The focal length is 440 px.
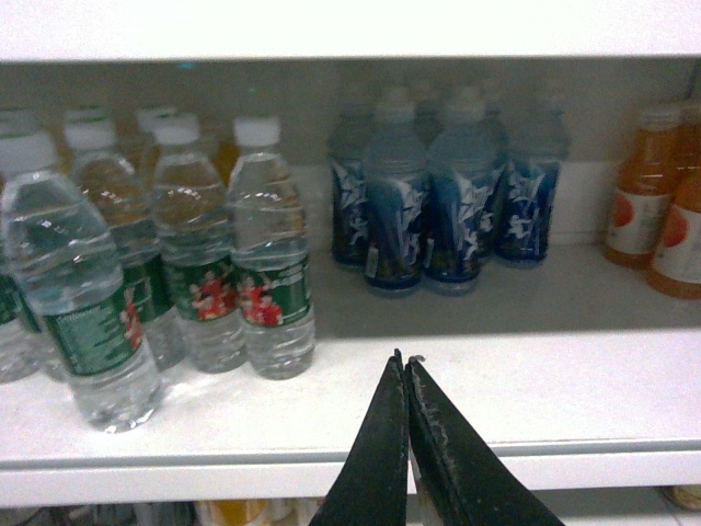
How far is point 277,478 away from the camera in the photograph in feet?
1.08

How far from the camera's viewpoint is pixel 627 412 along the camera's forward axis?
361 mm

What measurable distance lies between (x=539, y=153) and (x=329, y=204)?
27.0 cm

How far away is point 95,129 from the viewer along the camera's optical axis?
312mm

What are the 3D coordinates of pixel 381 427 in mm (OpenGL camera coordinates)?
(4, -27, -76)

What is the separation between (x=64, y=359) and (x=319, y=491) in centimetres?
20.7

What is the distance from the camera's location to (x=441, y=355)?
0.43 meters

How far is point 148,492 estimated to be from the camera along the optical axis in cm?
32.7

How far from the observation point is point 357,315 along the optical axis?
0.49 m

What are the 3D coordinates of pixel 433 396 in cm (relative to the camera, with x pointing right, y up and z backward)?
(1.4, -2.4, -8.4)

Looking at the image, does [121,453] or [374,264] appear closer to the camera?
[121,453]

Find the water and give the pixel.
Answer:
(81, 295)

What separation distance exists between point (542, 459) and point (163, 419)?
0.30 m

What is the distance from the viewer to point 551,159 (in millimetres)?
501

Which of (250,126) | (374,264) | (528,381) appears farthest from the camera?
(374,264)

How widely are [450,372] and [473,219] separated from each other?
171mm

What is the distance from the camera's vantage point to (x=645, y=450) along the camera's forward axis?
1.112 feet

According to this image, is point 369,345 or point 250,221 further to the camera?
point 369,345
